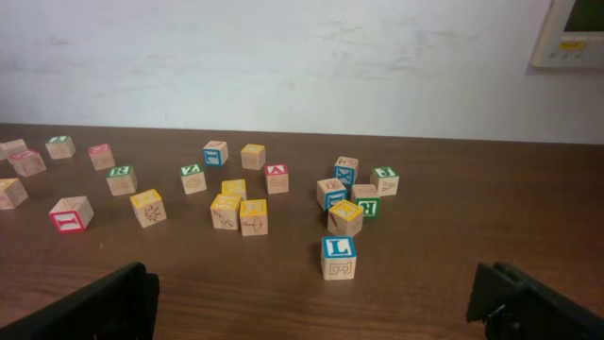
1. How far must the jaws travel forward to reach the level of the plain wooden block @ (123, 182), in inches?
12.3 in
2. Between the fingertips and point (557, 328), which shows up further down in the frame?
point (557, 328)
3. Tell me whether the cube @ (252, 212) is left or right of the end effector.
left
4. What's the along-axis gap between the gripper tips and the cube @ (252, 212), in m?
0.230 m
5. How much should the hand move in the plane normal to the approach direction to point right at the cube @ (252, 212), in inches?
left by 2.2 in, down by 4.8 in
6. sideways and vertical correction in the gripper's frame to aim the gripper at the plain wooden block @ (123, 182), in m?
left by 0.253 m, down by 0.127 m
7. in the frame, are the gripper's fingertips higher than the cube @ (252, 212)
no
